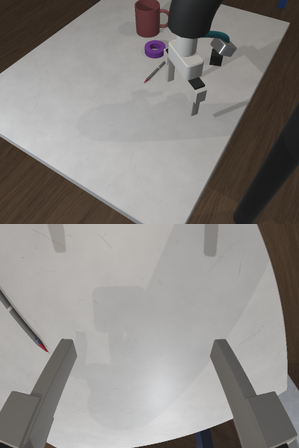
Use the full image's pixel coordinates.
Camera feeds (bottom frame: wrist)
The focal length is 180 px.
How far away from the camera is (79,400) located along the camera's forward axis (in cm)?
25.5

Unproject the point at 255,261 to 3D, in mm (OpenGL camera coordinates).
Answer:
(100, 66, -134)

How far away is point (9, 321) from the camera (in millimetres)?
171

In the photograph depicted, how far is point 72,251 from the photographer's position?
130 millimetres

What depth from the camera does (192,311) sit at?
0.541ft

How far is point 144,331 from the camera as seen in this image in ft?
0.582

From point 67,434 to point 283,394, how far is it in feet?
5.098

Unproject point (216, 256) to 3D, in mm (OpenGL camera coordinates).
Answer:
(59, 66, -134)

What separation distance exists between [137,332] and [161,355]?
40 millimetres

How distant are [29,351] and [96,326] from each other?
113 mm

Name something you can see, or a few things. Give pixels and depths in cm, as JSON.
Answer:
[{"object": "pen", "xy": [8, 305], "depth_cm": 15.2}]

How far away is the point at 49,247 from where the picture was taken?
0.126 m

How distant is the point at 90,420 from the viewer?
11.62 inches

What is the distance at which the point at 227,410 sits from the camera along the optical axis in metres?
0.276
